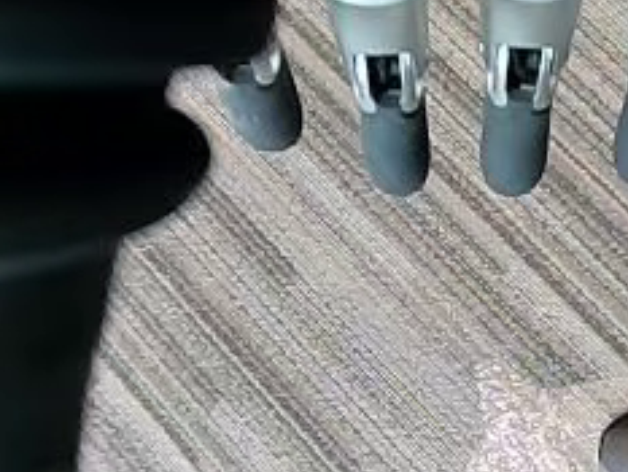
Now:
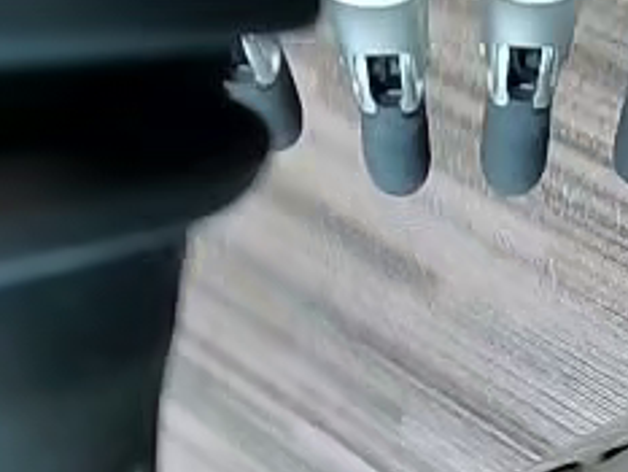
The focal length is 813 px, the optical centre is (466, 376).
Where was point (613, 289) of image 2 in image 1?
[460, 337]
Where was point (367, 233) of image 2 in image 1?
[243, 213]
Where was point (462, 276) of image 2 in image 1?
[323, 283]
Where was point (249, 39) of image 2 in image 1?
on the gripper
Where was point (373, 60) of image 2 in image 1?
on the gripper
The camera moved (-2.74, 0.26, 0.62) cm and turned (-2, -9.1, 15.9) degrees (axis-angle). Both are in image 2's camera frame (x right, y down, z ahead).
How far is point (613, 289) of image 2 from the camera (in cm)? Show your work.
In image 1: (460, 337)
Lens distortion: small
Corrected for the turn = (460, 337) rotated by (2, 9.1, -15.9) degrees = (574, 293)
Disparity in x = 574 − 613 = -39 px
Pixels from centre = 574 − 466 = 108 px
Depth = (focal length × move right − pixels from centre × move ahead) ÷ disparity = (813 × (-2.74) − 108 × 0.62) ÷ (-39) = (-2227.62 − 66.96) ÷ (-39) = -2294.58 ÷ (-39) = 58.8 cm
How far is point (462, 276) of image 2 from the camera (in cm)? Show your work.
In image 1: (323, 283)
Lens distortion: small
Corrected for the turn = (323, 283) rotated by (2, 9.1, -15.9) degrees = (428, 281)
Disparity in x = 428 − 462 = -34 px
Pixels from centre = 428 − 466 = -38 px
Depth = (focal length × move right − pixels from centre × move ahead) ÷ disparity = (813 × (-2.74) − (-38) × 0.62) ÷ (-34) = (-2227.62 − (-23.56)) ÷ (-34) = -2204.06 ÷ (-34) = 64.8 cm
